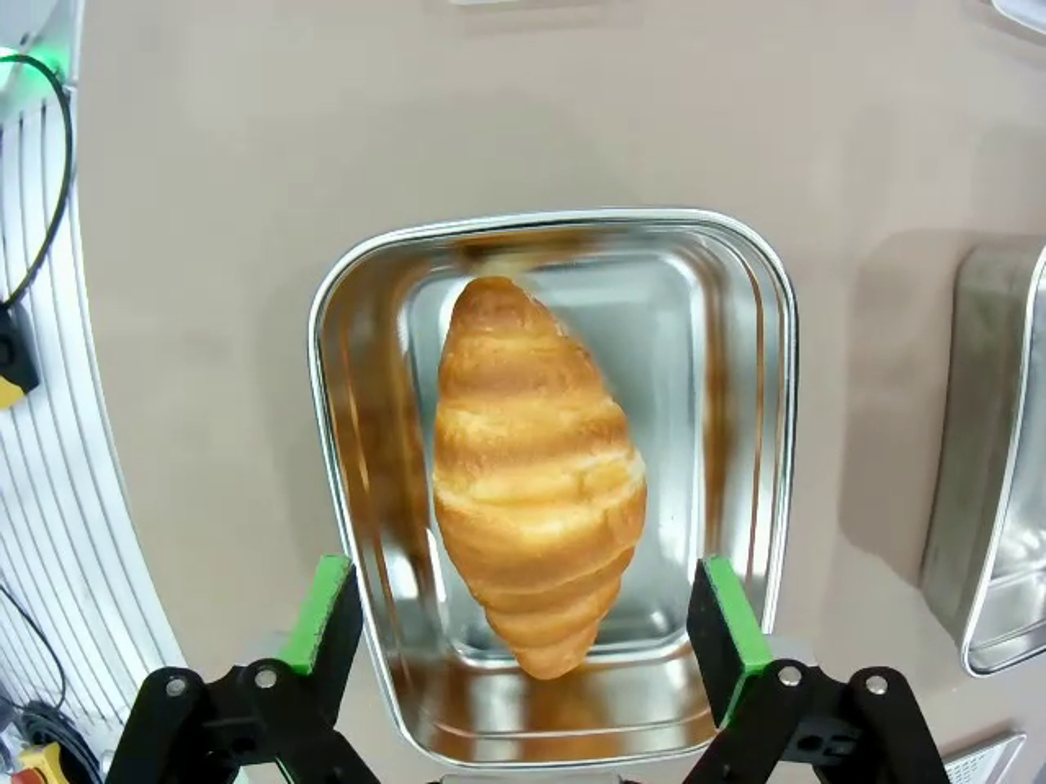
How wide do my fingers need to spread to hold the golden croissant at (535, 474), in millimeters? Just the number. 66
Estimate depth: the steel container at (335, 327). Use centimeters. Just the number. 15.5
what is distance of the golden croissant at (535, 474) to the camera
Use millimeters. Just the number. 167
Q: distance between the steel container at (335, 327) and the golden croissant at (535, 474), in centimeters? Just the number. 6.9
